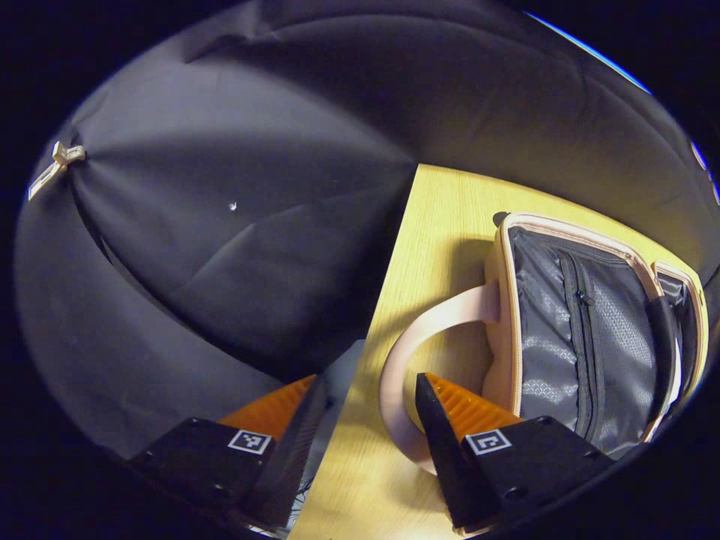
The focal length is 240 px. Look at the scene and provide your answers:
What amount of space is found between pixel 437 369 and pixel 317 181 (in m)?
0.30

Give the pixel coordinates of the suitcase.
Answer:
[503,314]

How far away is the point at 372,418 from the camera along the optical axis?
158 millimetres

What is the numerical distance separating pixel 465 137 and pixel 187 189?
13.53 inches

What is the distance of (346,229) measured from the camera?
1.227 ft

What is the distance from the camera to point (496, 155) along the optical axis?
0.26 m

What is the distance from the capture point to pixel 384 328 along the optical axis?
211mm

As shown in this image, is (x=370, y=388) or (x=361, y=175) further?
(x=361, y=175)

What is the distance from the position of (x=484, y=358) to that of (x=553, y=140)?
11.97 inches

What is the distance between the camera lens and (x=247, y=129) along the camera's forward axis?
0.21 metres

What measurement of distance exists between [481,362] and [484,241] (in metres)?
0.16

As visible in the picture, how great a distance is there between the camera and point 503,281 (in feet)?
0.49

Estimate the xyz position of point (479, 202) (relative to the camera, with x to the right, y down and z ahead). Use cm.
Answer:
(15.9, -10.5, 28.8)

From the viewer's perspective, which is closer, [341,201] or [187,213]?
[187,213]

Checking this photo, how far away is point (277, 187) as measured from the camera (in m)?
0.30

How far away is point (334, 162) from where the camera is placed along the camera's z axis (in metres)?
0.30

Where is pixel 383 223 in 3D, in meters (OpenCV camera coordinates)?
(0.037, -0.084, 0.378)

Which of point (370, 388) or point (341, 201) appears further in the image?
point (341, 201)
